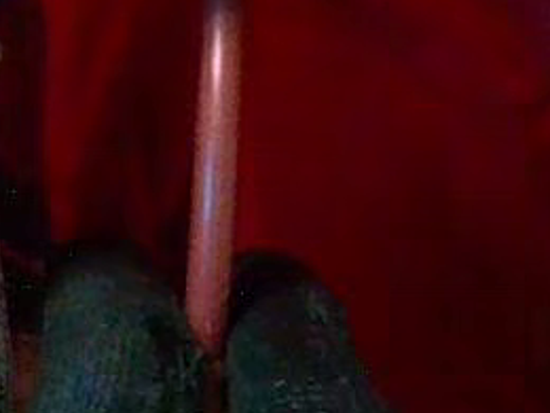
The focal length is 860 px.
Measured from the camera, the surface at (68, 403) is 7 cm away.
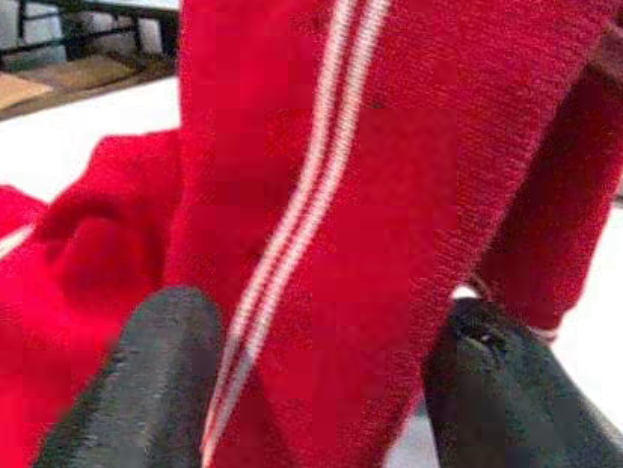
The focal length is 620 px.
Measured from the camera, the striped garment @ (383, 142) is 9 cm away.
